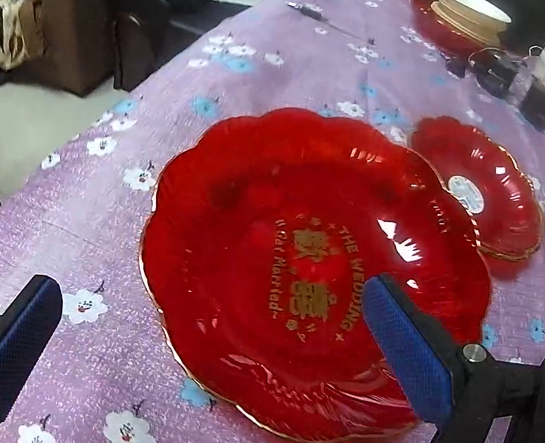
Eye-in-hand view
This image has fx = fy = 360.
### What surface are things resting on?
They are on a table covered with a light purple cloth with white and blue flowers.

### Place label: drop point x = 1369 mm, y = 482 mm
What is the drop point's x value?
The drop point's x value is 1369 mm.

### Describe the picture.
A gripper reaches over a large red scalloped plate with gold lettering, with a smaller red dish beside it and more dishes at the top right, all on a flowered cloth.

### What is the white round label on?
The smaller red dish

### What depth would a depth sensor at the camera report for the smaller red plate at [478, 192]? A rough figure will do.
Somewhere near 0.30 m.

